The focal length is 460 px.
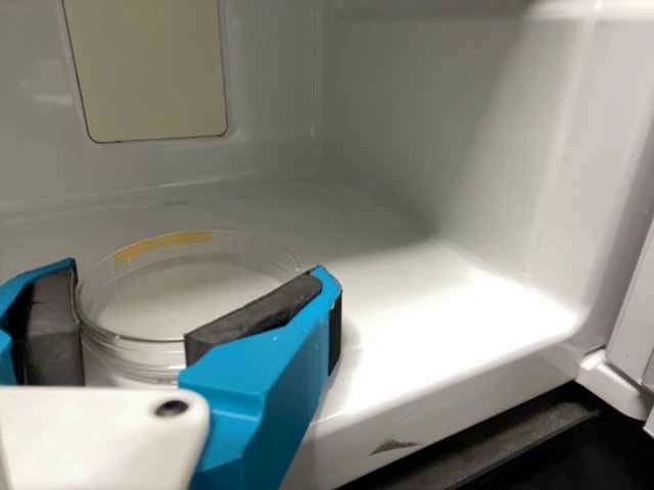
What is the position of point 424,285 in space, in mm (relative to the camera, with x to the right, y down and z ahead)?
(51, 22, 230)

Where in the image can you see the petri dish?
(173,295)

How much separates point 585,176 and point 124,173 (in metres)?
0.301

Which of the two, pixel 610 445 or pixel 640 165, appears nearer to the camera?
pixel 640 165

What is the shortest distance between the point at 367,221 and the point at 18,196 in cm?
24.4

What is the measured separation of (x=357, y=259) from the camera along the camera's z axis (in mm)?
254

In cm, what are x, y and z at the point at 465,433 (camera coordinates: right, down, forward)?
(6.1, 8.3, 19.9)

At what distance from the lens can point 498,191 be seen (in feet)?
0.728

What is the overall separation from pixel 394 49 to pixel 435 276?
0.455 feet

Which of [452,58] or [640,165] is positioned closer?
[640,165]

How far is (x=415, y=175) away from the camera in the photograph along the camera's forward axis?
27.9cm

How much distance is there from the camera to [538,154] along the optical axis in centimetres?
19.8

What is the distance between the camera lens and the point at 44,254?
26.1 centimetres

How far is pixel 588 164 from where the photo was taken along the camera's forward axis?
0.590ft

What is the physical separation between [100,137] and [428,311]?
0.262m

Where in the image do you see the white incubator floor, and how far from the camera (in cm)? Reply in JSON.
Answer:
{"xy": [460, 306], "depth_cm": 21.3}

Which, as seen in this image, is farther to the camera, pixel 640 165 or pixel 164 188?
pixel 164 188

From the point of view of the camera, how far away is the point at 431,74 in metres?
0.250

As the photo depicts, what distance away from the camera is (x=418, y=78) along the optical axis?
0.261 metres
